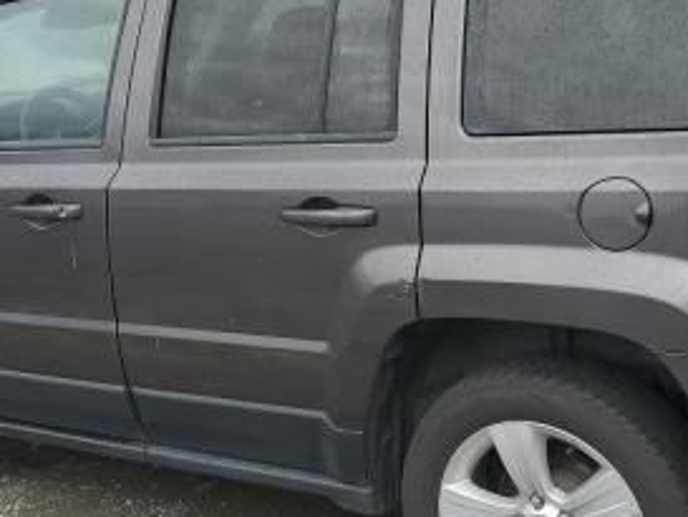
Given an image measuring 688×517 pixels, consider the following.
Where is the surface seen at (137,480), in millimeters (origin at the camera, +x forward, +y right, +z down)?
(4567, -732, 786)

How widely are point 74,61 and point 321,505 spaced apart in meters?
1.62

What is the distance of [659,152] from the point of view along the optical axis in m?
2.75

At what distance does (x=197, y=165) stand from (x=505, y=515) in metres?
1.22

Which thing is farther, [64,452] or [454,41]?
[64,452]

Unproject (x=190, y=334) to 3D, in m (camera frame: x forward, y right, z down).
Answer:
(3.50, -0.42, 0.21)

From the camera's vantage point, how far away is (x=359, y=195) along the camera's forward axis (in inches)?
123

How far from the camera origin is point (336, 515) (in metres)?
4.14

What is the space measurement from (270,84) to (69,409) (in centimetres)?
124

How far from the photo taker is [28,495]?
453cm

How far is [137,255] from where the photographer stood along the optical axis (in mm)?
3548

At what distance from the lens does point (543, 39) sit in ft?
9.67

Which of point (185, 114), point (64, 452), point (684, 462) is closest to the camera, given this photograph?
point (684, 462)

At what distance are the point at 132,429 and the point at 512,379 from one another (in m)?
1.31

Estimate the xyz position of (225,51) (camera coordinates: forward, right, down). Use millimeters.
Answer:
(3469, -319, -558)

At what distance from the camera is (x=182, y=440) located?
12.1 feet

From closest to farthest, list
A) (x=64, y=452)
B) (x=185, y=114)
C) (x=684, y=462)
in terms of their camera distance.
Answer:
(x=684, y=462) → (x=185, y=114) → (x=64, y=452)

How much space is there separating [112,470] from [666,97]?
2694 mm

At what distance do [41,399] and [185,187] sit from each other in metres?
0.96

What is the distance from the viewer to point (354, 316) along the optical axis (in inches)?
125

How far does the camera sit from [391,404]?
3.31 m

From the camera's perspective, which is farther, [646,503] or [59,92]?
[59,92]

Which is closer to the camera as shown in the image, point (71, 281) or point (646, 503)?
point (646, 503)
